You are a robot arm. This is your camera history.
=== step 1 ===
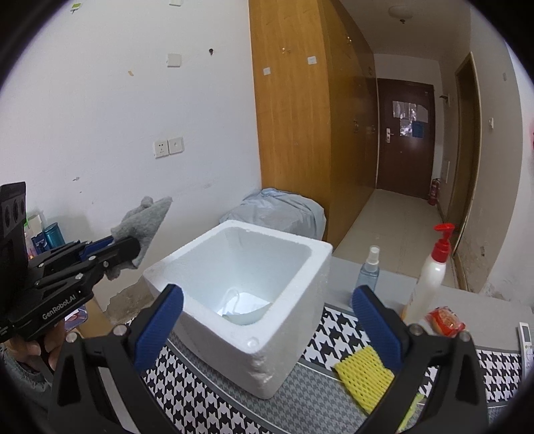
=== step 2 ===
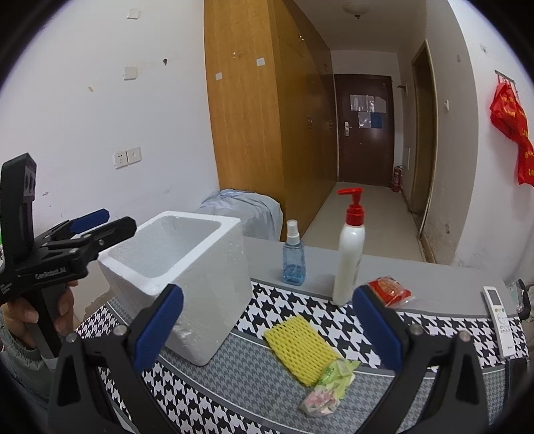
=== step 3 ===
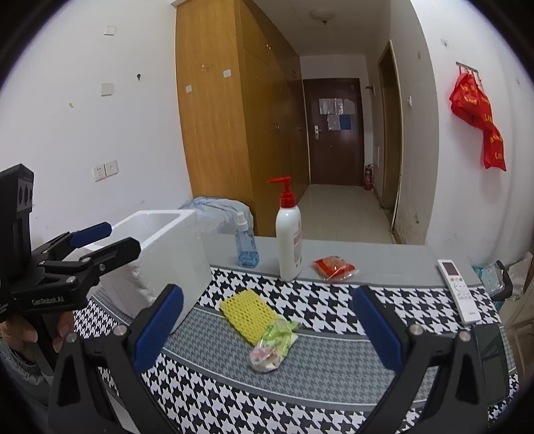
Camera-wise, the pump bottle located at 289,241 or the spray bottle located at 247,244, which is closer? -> the pump bottle
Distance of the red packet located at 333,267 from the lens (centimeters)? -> approximately 38.1 cm
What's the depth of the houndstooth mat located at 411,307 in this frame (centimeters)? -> approximately 27.7 cm
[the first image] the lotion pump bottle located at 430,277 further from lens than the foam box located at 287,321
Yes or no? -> yes
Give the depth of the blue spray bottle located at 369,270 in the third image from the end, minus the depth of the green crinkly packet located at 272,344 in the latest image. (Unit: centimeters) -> 5.9 cm
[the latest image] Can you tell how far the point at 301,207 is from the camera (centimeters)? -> approximately 280.8 cm
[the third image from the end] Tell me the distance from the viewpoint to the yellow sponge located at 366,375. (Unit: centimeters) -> approximately 20.1 cm
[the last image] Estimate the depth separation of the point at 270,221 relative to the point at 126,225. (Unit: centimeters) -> approximately 153.7 cm
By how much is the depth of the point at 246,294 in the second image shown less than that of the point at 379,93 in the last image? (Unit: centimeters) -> 171.4 cm
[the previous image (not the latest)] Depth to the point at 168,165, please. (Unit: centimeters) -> approximately 118.5 cm
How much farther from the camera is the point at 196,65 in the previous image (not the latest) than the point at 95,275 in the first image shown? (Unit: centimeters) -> 101.7 cm
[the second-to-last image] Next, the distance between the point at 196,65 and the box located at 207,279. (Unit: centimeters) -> approximately 163.7 cm
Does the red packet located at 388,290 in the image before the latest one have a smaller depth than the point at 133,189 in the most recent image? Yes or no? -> yes
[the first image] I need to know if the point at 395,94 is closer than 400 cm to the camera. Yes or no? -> yes
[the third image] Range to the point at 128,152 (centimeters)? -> approximately 103.6 cm
